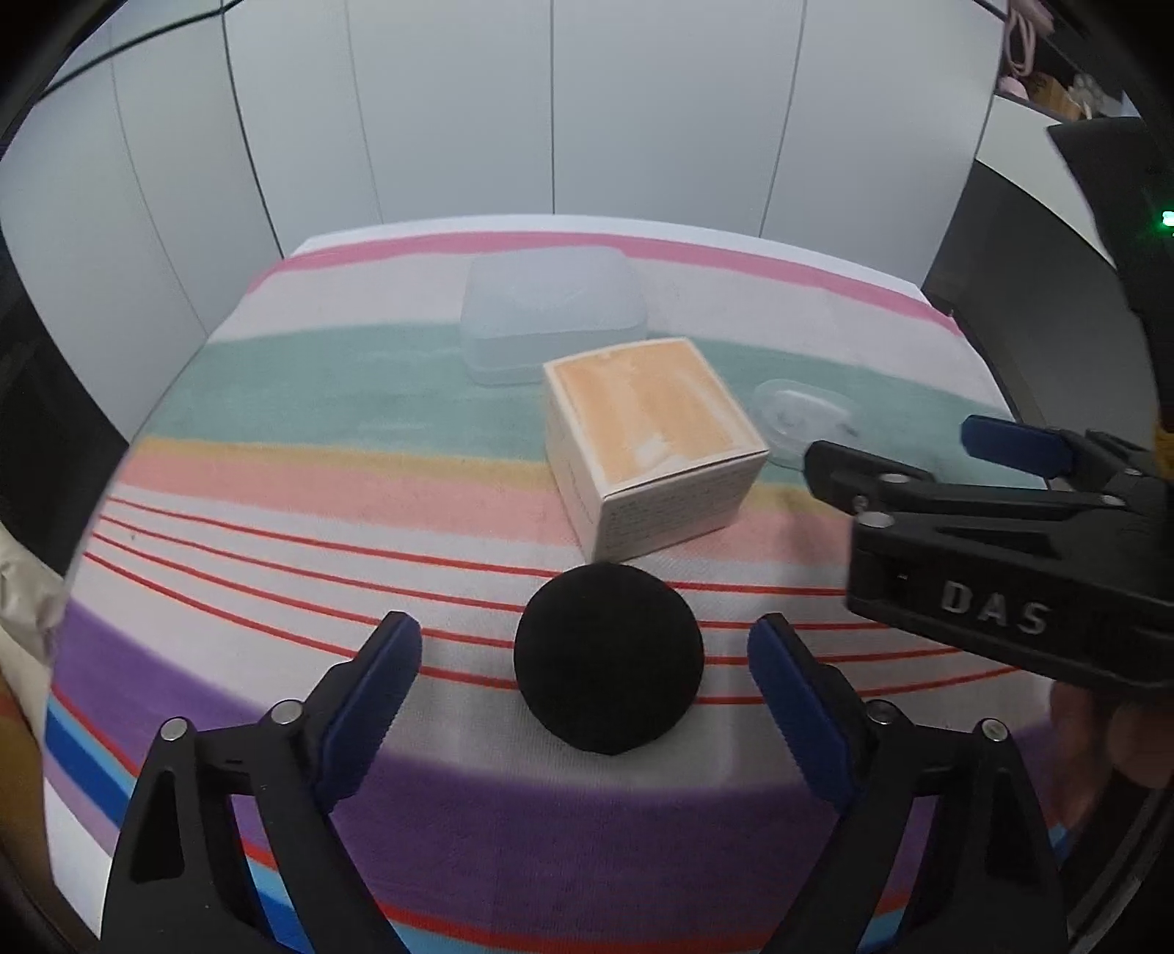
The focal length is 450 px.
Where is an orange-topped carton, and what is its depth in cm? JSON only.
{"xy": [650, 441], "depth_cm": 11.4}
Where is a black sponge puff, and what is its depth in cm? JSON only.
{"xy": [607, 657], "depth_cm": 11.7}
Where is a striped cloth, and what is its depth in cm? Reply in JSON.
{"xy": [294, 456], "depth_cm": 16.5}
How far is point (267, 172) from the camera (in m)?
0.777
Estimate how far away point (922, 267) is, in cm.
74.0
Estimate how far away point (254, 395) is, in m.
0.186
